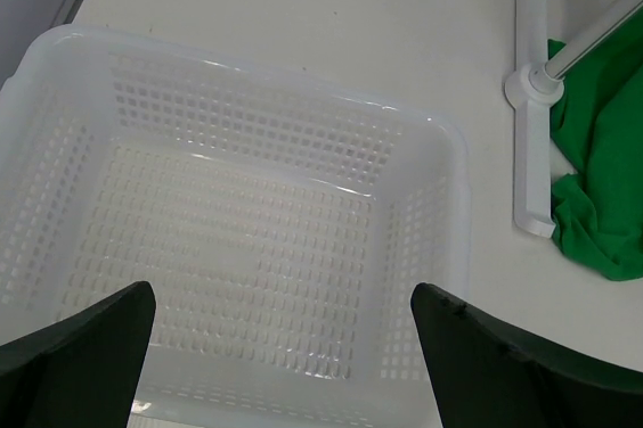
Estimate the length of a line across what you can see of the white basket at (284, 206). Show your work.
Physical span ≈ 26.0 cm
Edges: (167, 418), (245, 64)
Span in the image = √((245 - 167)² + (418 - 64)²) = 362 px
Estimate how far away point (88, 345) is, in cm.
10.2
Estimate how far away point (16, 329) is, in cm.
32.2
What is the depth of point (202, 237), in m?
0.406
